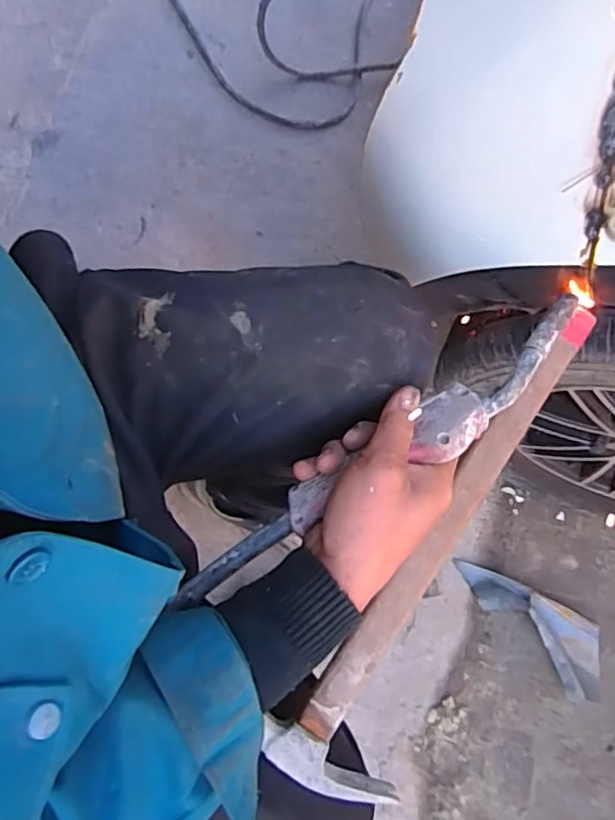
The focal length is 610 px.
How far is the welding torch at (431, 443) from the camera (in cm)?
43.4
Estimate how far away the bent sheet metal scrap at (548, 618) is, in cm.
91.5
